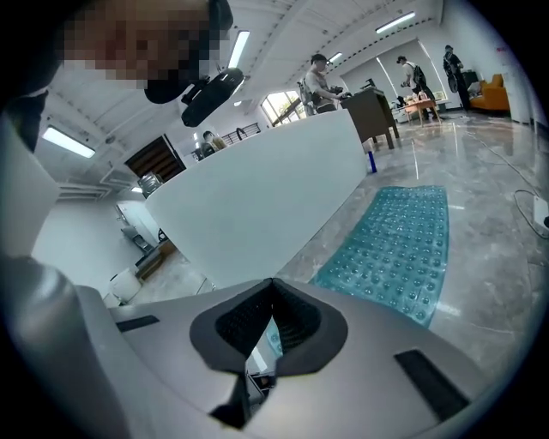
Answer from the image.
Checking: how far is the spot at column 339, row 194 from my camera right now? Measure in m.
0.756

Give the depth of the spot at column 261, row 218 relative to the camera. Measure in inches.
20.3

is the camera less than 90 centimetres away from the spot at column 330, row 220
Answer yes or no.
Yes.

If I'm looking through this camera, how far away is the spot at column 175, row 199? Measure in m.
0.357

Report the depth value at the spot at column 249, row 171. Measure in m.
0.472

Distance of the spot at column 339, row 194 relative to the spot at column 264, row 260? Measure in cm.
59.3

